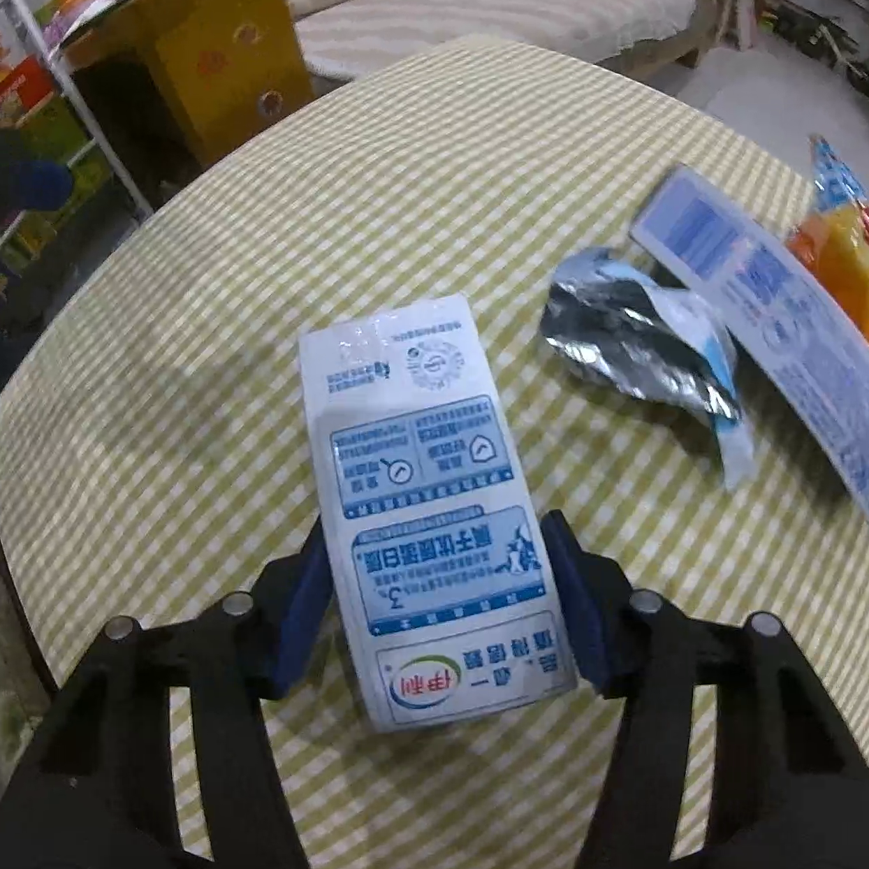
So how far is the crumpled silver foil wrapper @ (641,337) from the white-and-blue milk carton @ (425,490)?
A string stretched from the crumpled silver foil wrapper to the white-and-blue milk carton would measure 7.5 cm.
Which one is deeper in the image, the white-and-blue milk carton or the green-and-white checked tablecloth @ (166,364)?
When the green-and-white checked tablecloth and the white-and-blue milk carton are compared by camera distance, the farther is the green-and-white checked tablecloth.
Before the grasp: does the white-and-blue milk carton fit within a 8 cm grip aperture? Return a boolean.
True
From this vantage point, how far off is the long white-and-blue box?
The long white-and-blue box appears at a camera distance of 10.5 cm.
